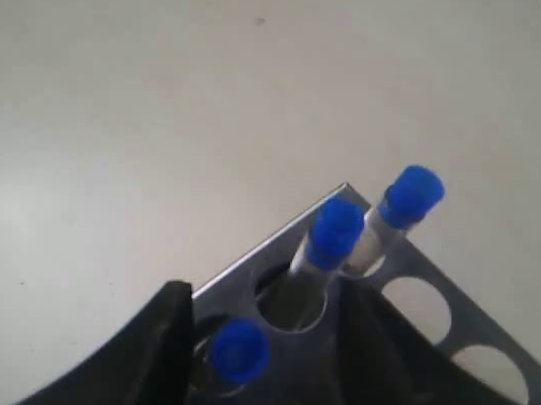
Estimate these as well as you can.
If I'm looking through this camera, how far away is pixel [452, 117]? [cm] Roughly 31 centimetres from the viewpoint.
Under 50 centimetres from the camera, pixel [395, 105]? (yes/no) yes
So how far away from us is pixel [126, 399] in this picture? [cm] The depth is 7 centimetres.
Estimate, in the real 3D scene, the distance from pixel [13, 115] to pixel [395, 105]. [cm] Roughly 23 centimetres in a straight line.
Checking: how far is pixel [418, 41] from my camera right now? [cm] It's roughly 35 centimetres from the lens.
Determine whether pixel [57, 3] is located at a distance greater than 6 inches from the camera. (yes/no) yes
